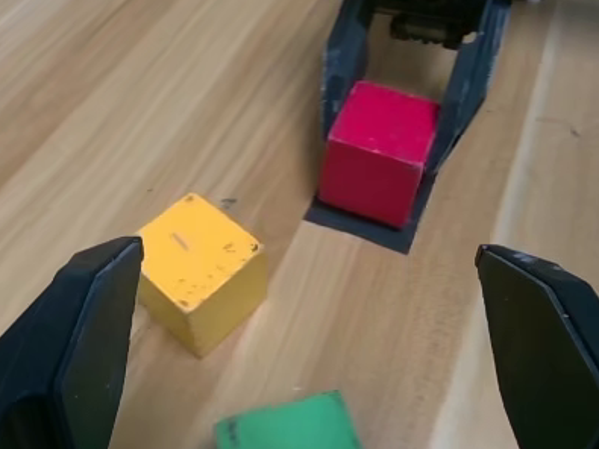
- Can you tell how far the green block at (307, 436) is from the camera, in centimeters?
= 17.2
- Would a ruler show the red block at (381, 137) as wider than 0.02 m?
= Yes.
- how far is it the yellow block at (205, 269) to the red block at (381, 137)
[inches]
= 3.5
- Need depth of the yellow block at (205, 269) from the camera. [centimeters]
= 20.9
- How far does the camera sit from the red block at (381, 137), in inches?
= 9.5
